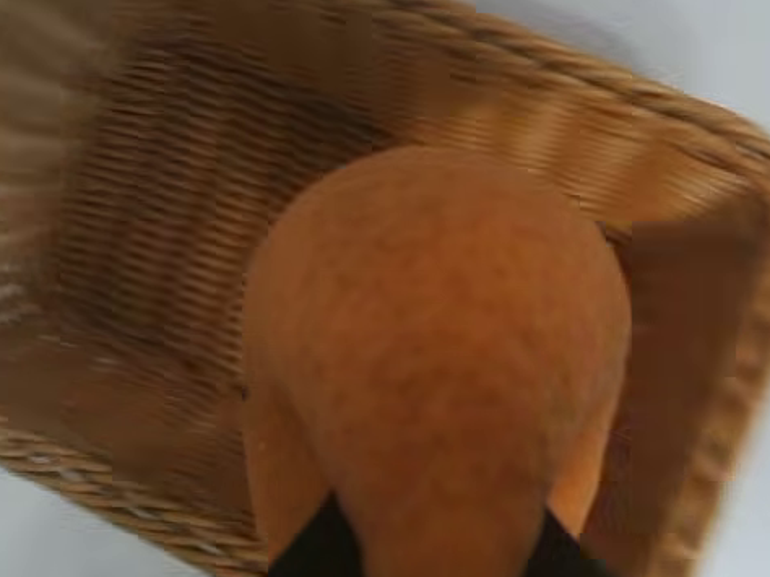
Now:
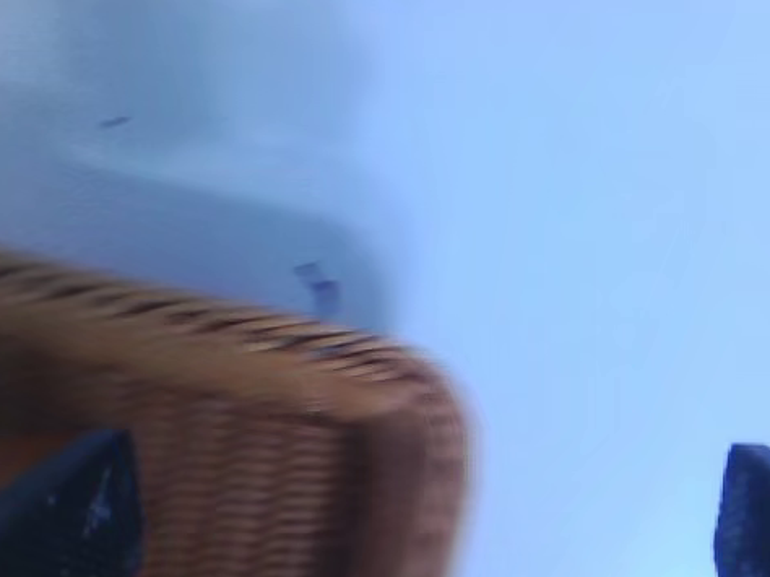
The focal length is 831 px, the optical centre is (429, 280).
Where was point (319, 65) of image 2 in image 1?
out of view
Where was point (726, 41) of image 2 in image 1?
out of view
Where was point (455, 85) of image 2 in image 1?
out of view
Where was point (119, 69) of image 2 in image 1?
out of view
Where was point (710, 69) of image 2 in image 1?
out of view
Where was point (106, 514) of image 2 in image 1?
on the gripper
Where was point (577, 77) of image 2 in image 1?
out of view
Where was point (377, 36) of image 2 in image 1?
out of view
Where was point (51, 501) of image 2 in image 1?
on the gripper
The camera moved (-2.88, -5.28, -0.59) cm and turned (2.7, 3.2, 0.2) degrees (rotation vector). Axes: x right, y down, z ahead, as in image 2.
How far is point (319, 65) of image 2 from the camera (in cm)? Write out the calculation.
Same point in image 1: out of view, so can't triangulate
Estimated depth ≈ 33.1 cm
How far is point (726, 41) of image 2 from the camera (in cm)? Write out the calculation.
Same point in image 1: out of view, so can't triangulate
Estimated depth ≈ 34.7 cm
